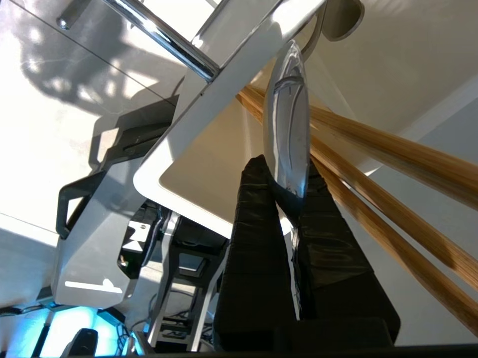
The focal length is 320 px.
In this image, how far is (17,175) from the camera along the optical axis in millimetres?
889

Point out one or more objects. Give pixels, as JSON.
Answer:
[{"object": "spoon", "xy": [287, 134]}]

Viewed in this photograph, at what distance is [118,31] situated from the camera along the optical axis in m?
0.659

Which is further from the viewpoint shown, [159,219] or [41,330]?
[41,330]

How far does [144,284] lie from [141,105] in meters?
0.727

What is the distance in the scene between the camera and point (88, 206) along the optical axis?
0.638m

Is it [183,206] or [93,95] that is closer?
[183,206]

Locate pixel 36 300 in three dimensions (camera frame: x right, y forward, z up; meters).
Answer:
(-0.784, 1.261, -0.471)

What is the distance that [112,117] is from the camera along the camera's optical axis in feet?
2.612

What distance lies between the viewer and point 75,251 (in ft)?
2.270

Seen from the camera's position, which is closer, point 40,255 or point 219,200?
point 219,200

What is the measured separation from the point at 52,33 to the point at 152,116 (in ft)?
0.818

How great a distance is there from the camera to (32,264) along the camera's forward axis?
44.33 inches

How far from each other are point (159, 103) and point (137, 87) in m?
0.059

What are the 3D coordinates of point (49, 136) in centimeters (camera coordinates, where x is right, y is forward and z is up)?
(-47.4, 82.2, 10.7)

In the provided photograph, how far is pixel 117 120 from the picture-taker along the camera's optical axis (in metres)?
0.802

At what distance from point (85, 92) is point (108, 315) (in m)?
0.942

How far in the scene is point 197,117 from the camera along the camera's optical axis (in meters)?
0.131
